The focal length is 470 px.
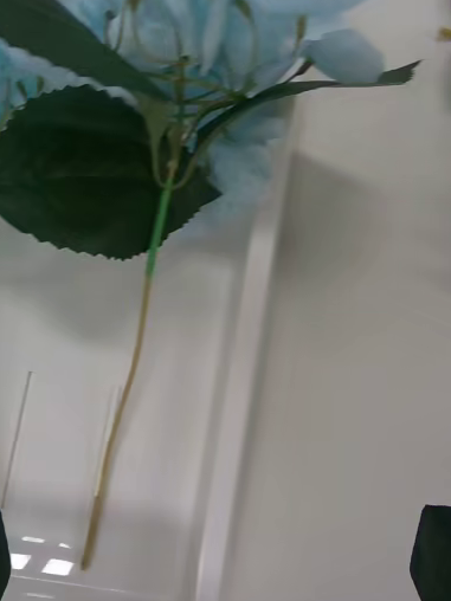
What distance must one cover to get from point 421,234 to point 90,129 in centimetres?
21.0

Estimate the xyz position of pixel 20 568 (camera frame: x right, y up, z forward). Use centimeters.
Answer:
(-10.9, -14.3, 24.5)

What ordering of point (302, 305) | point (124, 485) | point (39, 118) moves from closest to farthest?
point (39, 118) < point (124, 485) < point (302, 305)

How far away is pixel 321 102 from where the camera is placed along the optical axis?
0.298m

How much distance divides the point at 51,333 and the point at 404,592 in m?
0.251

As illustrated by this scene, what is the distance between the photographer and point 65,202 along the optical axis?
196 mm

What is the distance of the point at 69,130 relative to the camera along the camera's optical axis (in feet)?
0.627

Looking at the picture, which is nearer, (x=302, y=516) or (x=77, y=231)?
(x=77, y=231)

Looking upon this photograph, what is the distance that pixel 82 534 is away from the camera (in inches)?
9.81

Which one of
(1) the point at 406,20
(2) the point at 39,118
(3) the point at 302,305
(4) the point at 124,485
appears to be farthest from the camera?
(1) the point at 406,20

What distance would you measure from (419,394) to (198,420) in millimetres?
135

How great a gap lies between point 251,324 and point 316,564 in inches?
5.82

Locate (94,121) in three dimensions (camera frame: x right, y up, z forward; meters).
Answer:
(-0.055, 0.076, 0.192)

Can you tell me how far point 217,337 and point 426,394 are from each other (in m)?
0.133

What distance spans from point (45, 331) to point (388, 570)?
0.240 metres

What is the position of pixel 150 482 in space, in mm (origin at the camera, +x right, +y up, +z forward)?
(-41, -100, 256)

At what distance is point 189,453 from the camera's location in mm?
259

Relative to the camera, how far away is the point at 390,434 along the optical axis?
0.919ft

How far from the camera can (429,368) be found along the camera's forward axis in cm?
28.6

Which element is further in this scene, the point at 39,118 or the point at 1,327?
the point at 1,327

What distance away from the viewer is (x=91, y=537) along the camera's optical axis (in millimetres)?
249

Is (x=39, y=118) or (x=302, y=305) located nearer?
(x=39, y=118)

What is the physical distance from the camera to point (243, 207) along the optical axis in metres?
0.250
